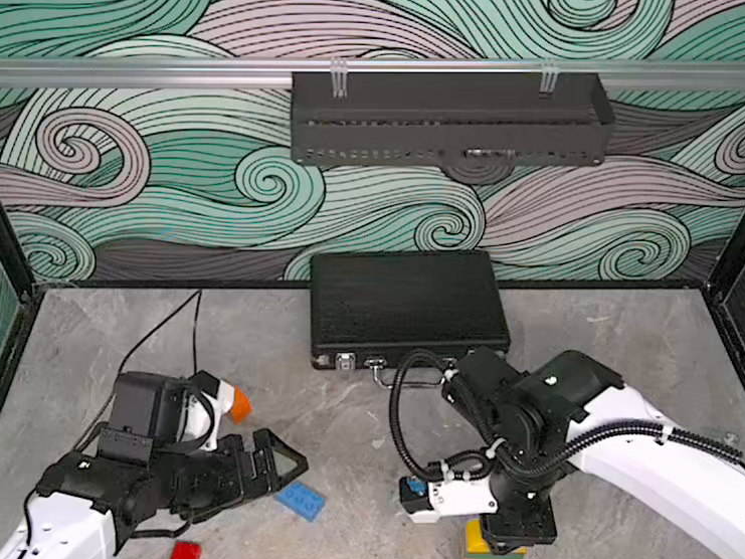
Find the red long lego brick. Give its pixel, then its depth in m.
(185, 557), 0.909 m
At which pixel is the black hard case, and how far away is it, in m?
(363, 309), 1.134 m
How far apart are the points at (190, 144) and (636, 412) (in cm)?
77.2
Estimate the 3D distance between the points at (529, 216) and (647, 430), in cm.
71.1
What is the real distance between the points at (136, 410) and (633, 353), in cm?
81.9
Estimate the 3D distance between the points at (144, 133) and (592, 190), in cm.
68.9
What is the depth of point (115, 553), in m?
0.585
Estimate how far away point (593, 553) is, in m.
0.931
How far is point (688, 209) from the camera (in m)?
1.176
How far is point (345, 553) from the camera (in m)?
0.936
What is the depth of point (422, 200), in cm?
115.9
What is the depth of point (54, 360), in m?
1.139
